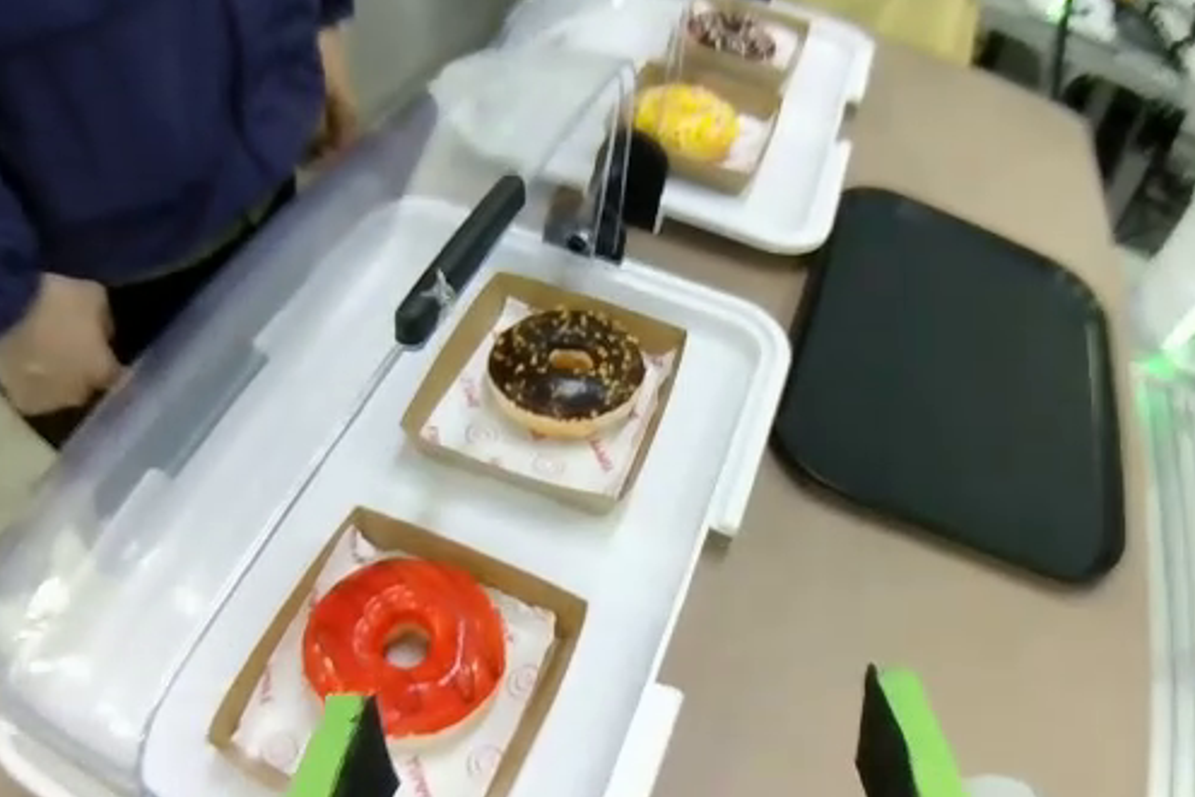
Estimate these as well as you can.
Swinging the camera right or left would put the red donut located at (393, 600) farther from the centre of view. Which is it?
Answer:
right
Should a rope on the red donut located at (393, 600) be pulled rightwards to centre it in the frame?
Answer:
yes
